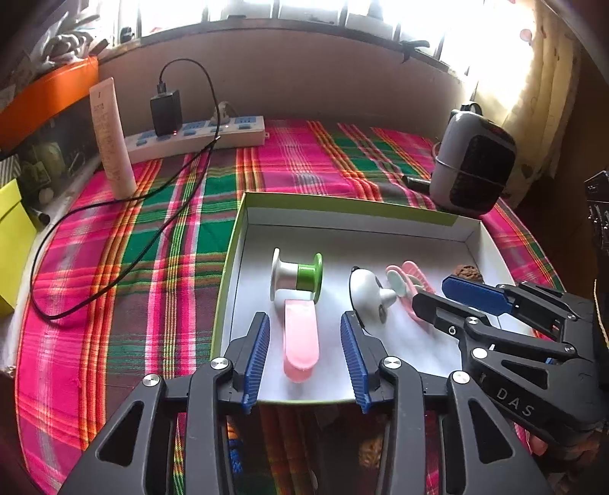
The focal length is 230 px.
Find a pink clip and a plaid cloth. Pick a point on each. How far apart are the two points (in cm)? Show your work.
Pink clip: pixel (301, 344), depth ≈ 11.7 cm
Plaid cloth: pixel (174, 323), depth ≈ 14.1 cm
Difference in the image plane ≈ 8.9 cm
Depth difference = 14.1 - 11.7 = 2.4 cm
Distance = √(difference in the image plane² + depth difference²) = √(8.9² + 2.4²) = 9.2 cm
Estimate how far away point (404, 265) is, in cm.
17.8
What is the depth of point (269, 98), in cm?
39.2
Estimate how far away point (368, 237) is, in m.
0.208
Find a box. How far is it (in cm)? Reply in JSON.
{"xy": [373, 236], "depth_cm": 20.9}
